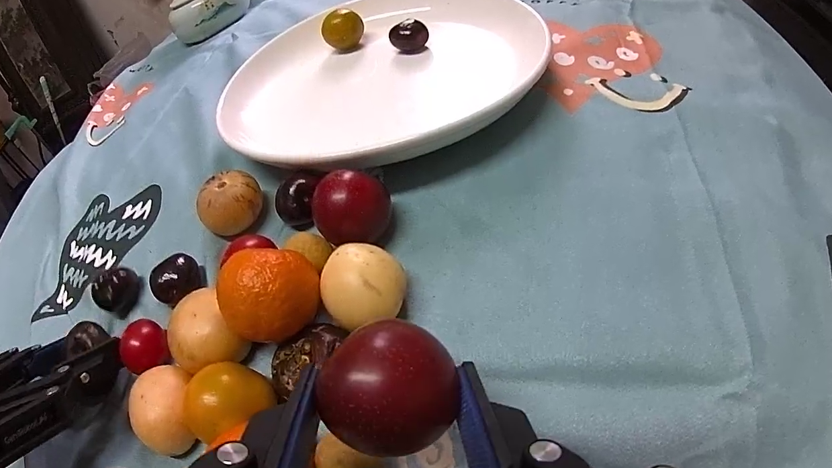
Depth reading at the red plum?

10.2 cm

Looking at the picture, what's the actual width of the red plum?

3.9 cm

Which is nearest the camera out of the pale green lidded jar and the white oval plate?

the white oval plate

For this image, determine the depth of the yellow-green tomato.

31.7 cm

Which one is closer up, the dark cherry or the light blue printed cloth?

the light blue printed cloth

